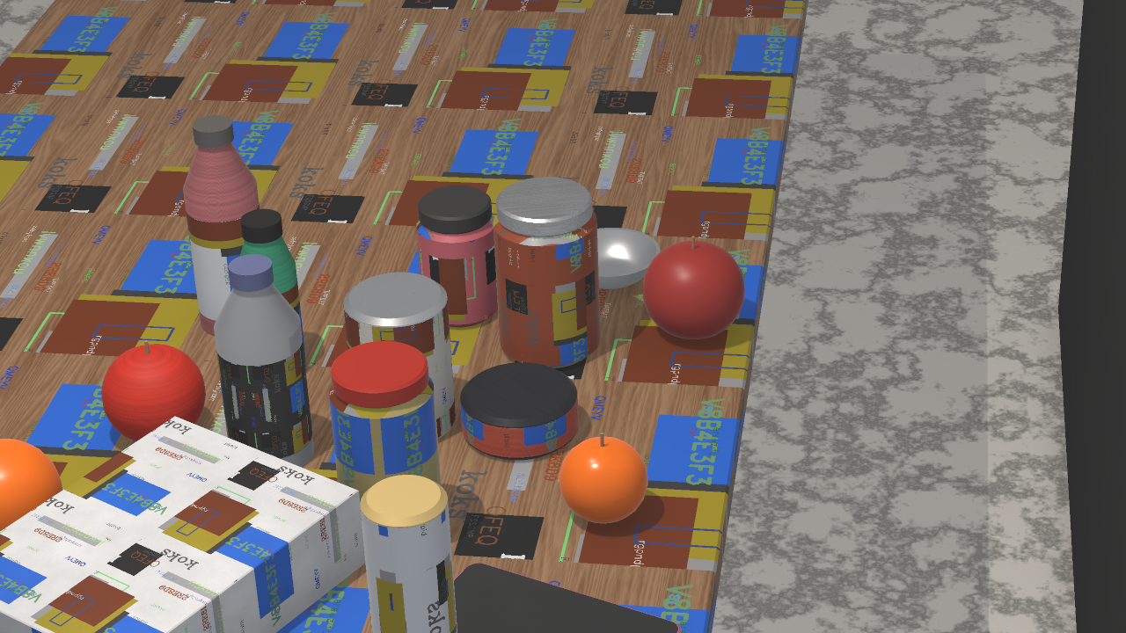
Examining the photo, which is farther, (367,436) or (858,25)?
(858,25)

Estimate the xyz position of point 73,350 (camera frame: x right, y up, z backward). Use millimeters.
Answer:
(-382, -26, -1857)

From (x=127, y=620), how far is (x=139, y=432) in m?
0.27

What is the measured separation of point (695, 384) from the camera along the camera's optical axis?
5.847 feet

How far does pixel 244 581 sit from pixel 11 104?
0.90 metres

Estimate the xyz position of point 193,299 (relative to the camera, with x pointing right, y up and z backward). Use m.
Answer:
(-0.299, 0.014, -1.920)

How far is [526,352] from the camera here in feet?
5.90

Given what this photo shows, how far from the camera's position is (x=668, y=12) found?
2.38 m

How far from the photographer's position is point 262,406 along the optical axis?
5.461 feet

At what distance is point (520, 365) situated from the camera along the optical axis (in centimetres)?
174.8

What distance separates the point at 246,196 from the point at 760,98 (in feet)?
1.93

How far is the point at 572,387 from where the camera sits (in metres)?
1.72

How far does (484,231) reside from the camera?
1831 mm

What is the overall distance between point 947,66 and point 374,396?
7.525 feet

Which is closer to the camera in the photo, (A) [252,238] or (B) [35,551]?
(B) [35,551]

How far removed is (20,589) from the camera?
1.49 metres

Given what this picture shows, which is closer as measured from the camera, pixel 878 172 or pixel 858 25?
pixel 878 172
